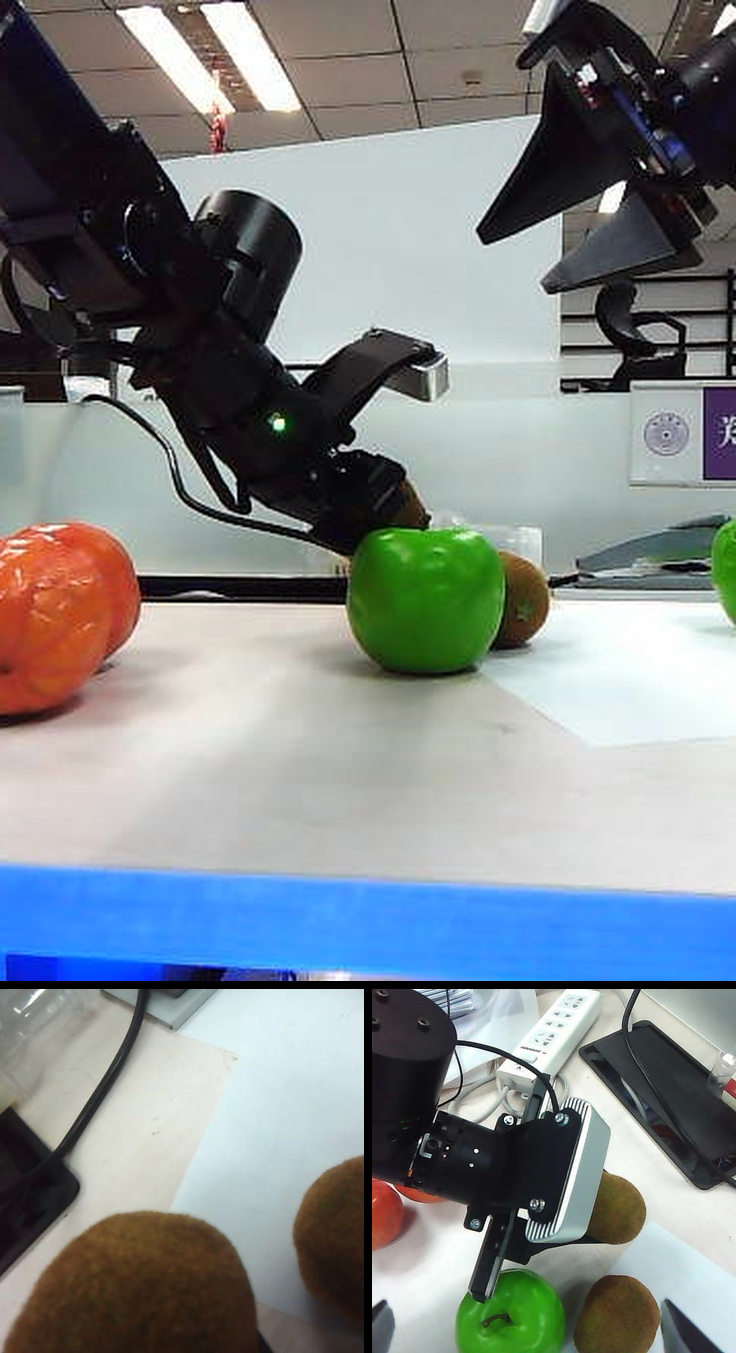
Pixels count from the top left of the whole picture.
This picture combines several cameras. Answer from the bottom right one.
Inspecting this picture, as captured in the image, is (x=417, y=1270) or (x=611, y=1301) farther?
(x=417, y=1270)

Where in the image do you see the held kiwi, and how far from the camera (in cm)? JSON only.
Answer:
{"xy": [618, 1204], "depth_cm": 24.4}

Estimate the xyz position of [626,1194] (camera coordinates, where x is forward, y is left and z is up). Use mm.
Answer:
(249, -52, -17)

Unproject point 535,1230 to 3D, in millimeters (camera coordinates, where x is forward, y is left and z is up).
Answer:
(165, 9, -28)

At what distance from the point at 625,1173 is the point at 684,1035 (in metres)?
0.23

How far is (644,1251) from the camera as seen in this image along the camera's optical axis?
12.58 inches

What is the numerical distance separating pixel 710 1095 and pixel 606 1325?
0.933 ft

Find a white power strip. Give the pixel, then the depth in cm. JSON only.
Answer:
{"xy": [553, 1031], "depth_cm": 45.2}

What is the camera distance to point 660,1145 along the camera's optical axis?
0.38 metres

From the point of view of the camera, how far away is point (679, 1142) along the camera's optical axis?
370 millimetres

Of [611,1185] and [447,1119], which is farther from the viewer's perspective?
[611,1185]

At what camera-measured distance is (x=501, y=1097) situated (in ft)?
1.41

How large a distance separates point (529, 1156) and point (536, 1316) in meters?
0.12

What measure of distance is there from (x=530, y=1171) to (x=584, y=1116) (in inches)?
1.54

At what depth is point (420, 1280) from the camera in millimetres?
341

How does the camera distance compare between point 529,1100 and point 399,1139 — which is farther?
point 529,1100

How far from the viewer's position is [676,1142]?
372 mm

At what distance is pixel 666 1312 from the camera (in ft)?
0.31

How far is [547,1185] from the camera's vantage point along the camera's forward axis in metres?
0.17
